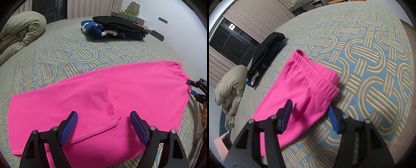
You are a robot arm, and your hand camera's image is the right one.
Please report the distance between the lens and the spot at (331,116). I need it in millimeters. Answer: Approx. 93 mm
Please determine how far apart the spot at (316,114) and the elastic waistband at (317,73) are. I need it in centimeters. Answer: Approx. 6.2 cm
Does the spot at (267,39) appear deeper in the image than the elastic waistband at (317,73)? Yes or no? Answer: Yes
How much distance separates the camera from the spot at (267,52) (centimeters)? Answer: Approx. 32.6 cm
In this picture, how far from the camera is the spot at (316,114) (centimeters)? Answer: Approx. 11.3 cm
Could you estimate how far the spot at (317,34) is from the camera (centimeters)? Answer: Approx. 23.0 cm
